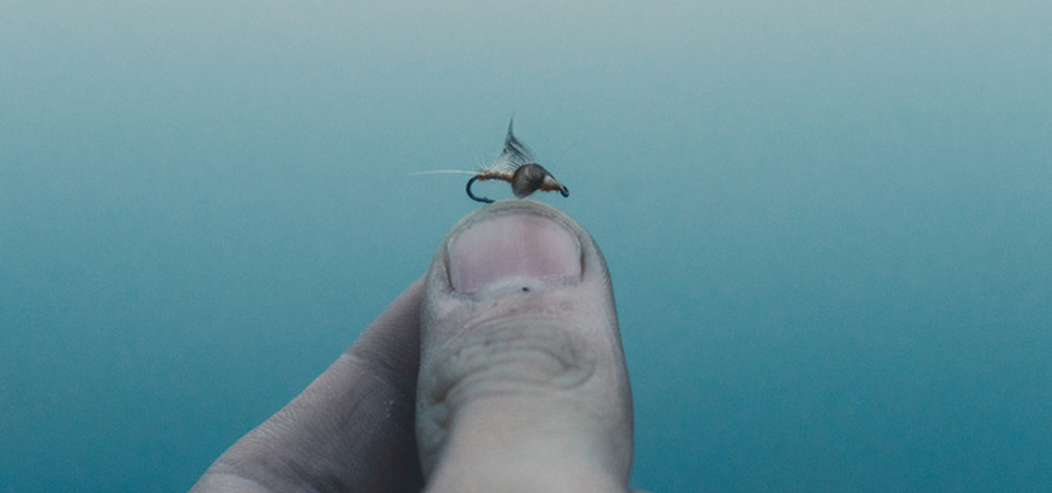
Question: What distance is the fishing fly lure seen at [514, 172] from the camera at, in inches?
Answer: 3.9 in

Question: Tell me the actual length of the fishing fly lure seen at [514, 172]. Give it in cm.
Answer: 1.6 cm

